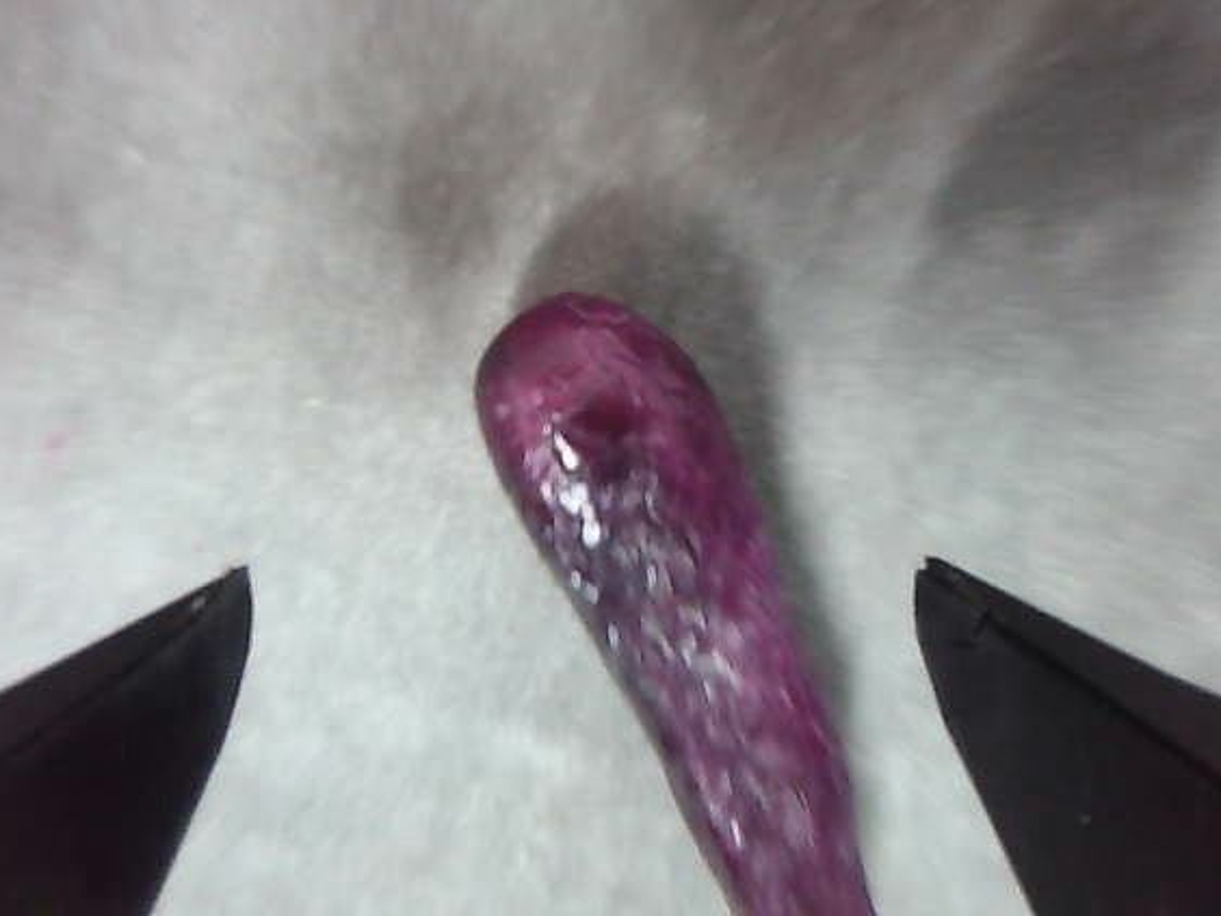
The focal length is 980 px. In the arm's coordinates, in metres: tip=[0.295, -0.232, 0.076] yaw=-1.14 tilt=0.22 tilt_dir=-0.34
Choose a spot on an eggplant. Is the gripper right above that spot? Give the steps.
Eggplant: at (648, 570)
Where the gripper would land: (560, 529)
Error right in the picture ≈ 0.014 m
Error up in the picture ≈ -0.008 m
Picture right, in the arm's axes = (cos(yaw), sin(yaw)) = (cos(-1.14), sin(-1.14)) = (0.418, -0.909)
Picture up, in the arm's axes = (-sin(yaw), cos(yaw)) = (0.909, 0.418)
Move = error right · picture right + error up · picture up = 0.014 · (0.418, -0.909) + (-0.008) · (0.909, 0.418) = (-0.001, -0.016) m
New position = tip + move = (0.295, -0.232) + (-0.001, -0.016) = (0.294, -0.248) m
Length of the move = √((-0.001)² + (-0.016)²) = 0.016 m
Lined up (within 0.02 m)? 0.016 < 0.02, so yes
